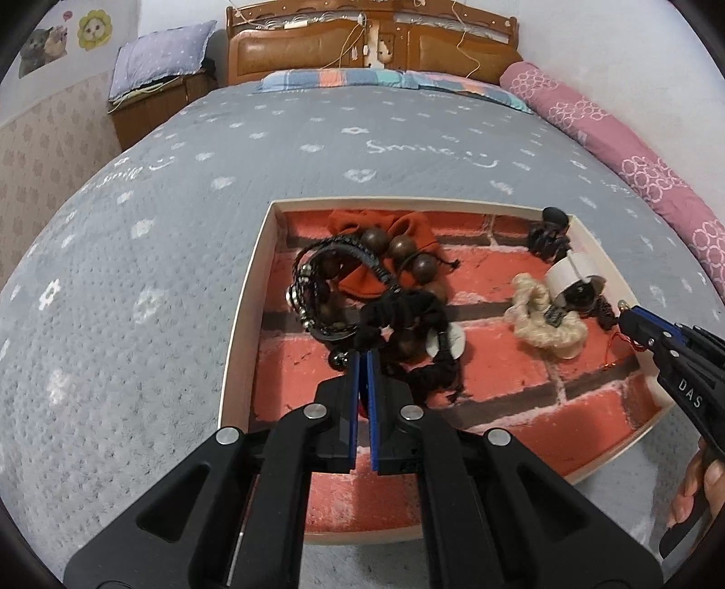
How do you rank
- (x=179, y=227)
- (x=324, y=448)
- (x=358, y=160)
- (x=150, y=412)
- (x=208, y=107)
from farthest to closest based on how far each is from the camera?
(x=208, y=107)
(x=358, y=160)
(x=179, y=227)
(x=150, y=412)
(x=324, y=448)

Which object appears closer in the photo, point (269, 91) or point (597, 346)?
point (597, 346)

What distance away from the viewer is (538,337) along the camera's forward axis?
0.15 metres

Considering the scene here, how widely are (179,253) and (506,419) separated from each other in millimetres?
302

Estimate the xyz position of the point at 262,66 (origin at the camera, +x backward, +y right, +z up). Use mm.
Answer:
(-1095, -545, 1212)

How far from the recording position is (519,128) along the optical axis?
0.68 meters

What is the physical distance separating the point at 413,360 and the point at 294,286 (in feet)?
0.28

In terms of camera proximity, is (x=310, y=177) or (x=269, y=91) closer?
(x=310, y=177)

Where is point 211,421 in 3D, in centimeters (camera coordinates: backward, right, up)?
(-13.5, -8.9, -7.8)

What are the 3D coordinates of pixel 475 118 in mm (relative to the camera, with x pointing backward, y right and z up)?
(-679, 339, 509)

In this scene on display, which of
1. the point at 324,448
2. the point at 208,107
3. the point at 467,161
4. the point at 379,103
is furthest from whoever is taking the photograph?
the point at 208,107

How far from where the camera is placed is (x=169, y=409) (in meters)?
0.13

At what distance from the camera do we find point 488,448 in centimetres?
6.0

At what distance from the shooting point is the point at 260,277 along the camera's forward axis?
0.621ft

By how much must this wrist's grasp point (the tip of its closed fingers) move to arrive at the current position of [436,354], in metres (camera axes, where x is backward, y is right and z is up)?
(-0.023, 0.043, -0.003)

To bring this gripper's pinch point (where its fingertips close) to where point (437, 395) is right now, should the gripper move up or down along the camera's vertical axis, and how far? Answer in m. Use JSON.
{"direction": "down", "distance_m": 0.028}

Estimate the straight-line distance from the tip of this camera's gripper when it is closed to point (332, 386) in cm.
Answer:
3.8

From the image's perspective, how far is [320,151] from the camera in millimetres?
397

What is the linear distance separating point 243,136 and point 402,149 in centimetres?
32.2

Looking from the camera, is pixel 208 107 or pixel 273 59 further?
pixel 273 59

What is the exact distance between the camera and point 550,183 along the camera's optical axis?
1.301 feet

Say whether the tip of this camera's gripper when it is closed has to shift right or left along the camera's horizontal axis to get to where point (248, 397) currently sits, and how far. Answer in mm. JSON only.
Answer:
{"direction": "left", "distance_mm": 65}

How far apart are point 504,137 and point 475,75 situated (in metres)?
1.06

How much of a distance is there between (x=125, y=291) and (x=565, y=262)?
1.205 ft

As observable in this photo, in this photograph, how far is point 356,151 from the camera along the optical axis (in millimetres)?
399

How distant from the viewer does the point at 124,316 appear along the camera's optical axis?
0.17 metres

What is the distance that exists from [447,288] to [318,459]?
171 millimetres
